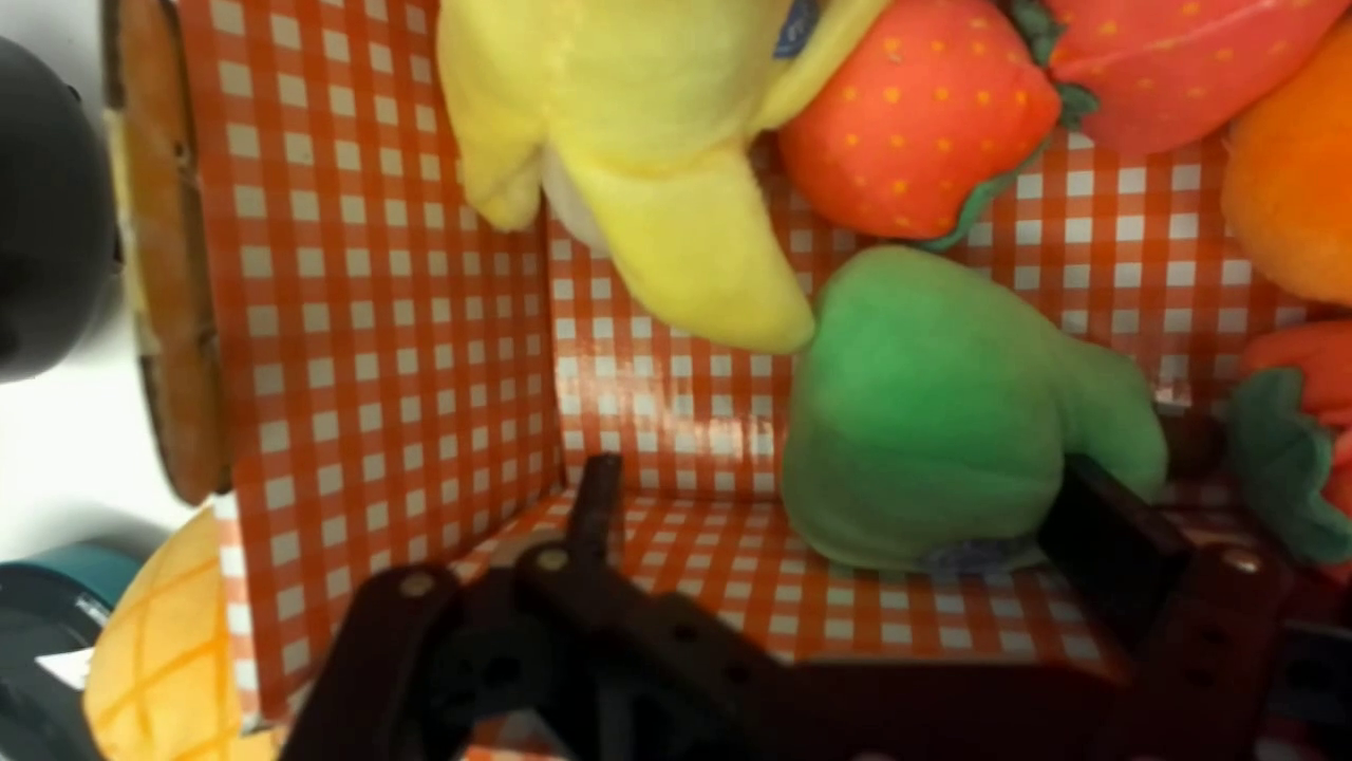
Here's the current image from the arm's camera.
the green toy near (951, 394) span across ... 0.078 m.
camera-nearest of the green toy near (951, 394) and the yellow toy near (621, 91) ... The yellow toy.
